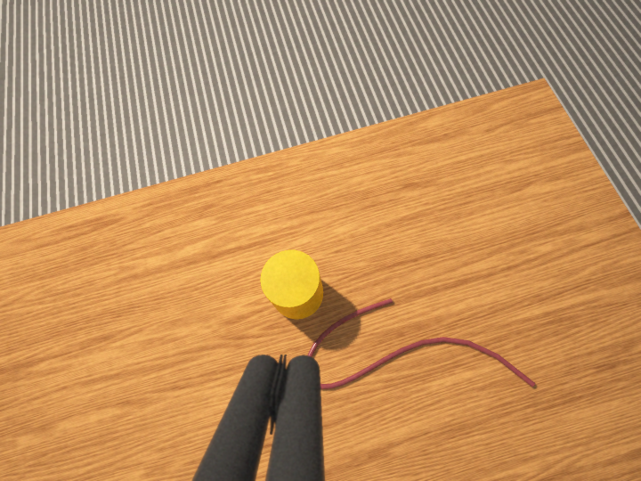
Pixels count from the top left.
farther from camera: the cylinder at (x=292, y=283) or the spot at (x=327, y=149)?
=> spot at (x=327, y=149)
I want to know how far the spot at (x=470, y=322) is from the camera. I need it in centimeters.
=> 42.4
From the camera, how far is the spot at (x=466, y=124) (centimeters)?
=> 51.3
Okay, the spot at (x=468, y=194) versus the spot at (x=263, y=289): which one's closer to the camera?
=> spot at (x=263, y=289)
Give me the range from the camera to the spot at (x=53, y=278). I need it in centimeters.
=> 47.2
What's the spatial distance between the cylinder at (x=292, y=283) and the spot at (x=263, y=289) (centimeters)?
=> 2.8
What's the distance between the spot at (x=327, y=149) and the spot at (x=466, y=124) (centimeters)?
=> 18.4
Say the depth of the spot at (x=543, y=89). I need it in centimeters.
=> 52.5
